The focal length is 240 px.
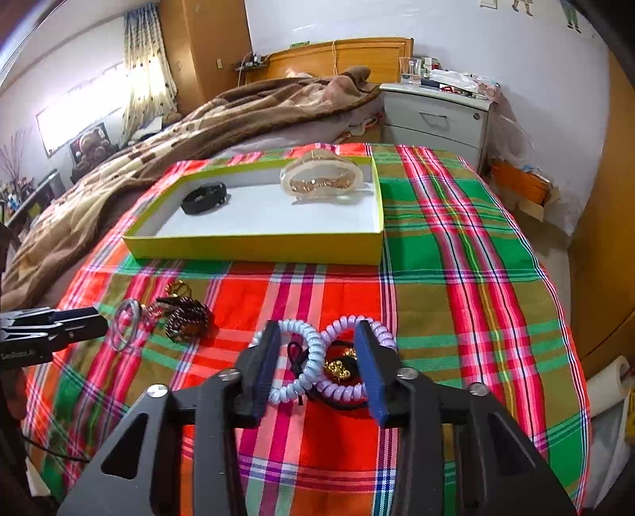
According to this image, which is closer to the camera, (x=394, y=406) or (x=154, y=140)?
(x=394, y=406)

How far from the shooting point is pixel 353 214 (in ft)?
0.772

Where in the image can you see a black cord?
(296, 355)

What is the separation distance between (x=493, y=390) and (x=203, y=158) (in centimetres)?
66.6

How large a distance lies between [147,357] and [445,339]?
0.712 ft

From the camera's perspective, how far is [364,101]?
684 millimetres

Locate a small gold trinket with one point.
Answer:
(337, 367)

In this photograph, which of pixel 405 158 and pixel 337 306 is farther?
pixel 405 158

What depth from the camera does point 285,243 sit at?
182mm

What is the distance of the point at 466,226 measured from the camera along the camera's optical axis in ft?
0.675

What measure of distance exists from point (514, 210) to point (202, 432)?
117.2 cm

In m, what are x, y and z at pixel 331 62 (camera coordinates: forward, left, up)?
(1.063, -0.093, 1.204)

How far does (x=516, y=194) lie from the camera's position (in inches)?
28.72

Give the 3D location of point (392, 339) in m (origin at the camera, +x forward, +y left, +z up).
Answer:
(0.131, -0.044, -0.042)

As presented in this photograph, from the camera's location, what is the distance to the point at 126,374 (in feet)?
0.443

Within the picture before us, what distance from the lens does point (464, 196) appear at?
0.242 metres

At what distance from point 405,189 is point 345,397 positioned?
0.779 ft

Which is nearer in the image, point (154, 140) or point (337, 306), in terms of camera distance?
point (337, 306)

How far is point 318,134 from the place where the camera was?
2.133ft
